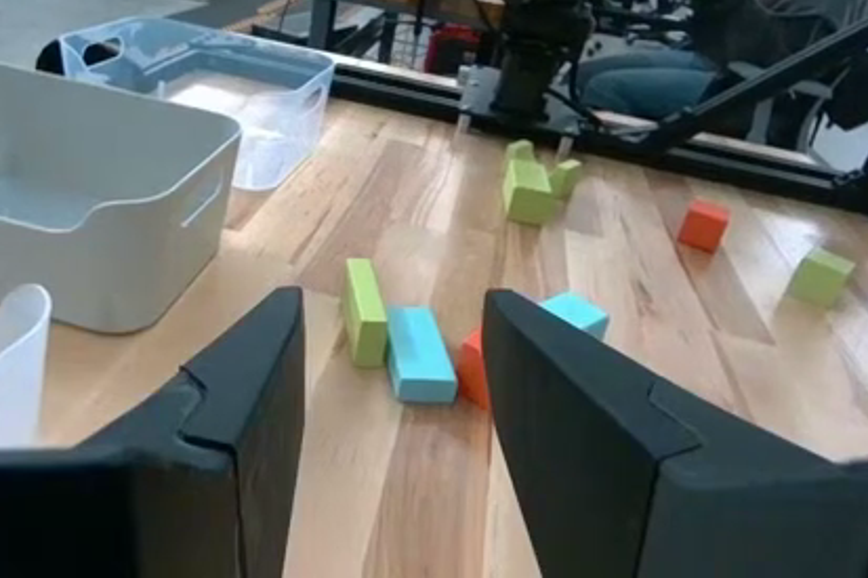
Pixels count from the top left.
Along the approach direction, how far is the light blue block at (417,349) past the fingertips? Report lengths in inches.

8.2in

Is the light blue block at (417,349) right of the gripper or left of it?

right

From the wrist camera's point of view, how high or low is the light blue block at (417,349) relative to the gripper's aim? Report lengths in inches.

down 5.3in

